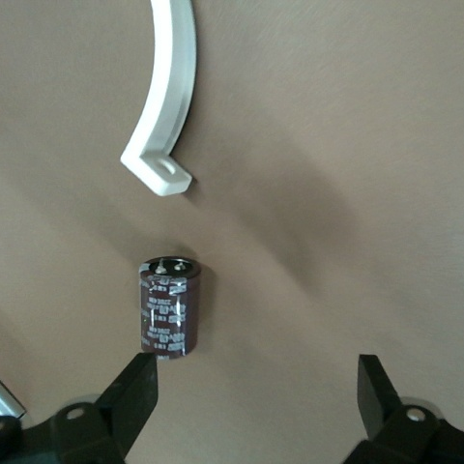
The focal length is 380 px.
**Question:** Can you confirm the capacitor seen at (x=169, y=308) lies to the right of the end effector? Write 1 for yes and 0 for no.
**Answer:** 0

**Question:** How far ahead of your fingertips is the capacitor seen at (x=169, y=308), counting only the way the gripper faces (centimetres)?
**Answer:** 2.4

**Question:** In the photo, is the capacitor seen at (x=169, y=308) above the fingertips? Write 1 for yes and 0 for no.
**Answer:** 1

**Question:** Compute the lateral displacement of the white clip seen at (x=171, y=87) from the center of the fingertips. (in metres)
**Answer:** left: 0.036

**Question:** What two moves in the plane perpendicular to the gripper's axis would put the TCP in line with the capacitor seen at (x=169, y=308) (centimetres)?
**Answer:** left: 4.5 and up: 2.4

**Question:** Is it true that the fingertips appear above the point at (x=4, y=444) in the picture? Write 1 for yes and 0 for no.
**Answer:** 1

